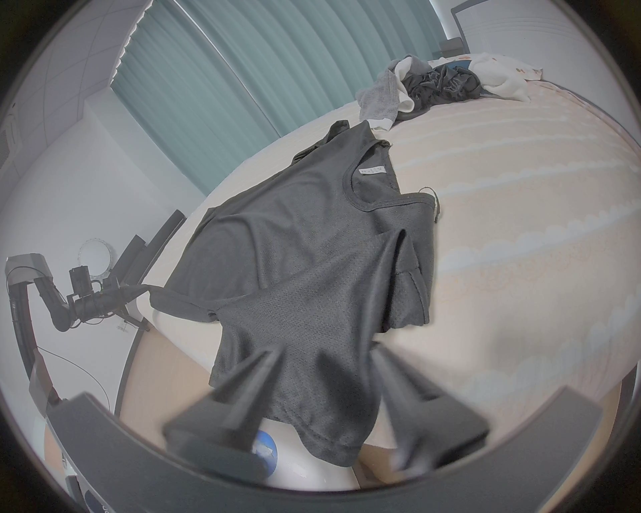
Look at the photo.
Q1. Please tell me the depth of the point at (165,270) as seen from the camera. In centimeters, please. Reply in plain English.
A1. Roughly 52.6 centimeters from the viewpoint.

Q2. Depth of the point at (203,192) from the viewer, in centimeters? Reply in plain English.
A2. That's 229.9 centimeters.

Q3. I want to know how far the point at (413,107) is from the camera. In centimeters, please. Reply in plain English.
A3. Approximately 27.9 centimeters.

